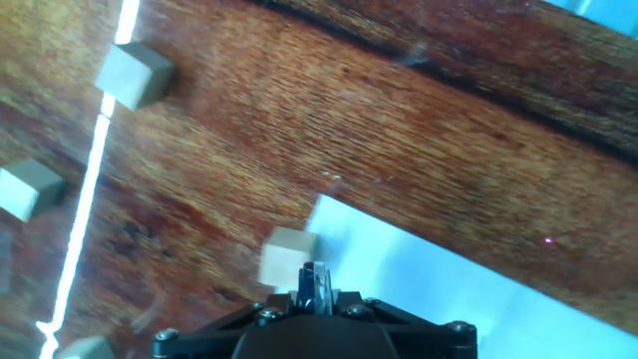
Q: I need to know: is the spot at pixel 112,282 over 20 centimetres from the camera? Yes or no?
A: Yes.
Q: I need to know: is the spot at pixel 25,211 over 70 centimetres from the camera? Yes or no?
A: No.
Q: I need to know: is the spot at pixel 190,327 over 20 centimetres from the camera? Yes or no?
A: Yes.
